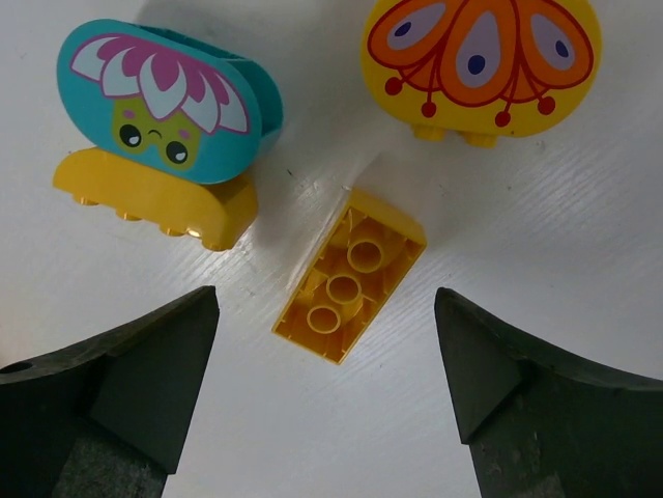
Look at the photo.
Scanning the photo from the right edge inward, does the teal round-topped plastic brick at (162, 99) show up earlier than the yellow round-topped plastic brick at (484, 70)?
no
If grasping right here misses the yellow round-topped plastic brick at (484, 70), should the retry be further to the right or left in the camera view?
right
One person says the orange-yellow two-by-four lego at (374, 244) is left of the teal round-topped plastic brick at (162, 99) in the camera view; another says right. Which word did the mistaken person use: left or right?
left
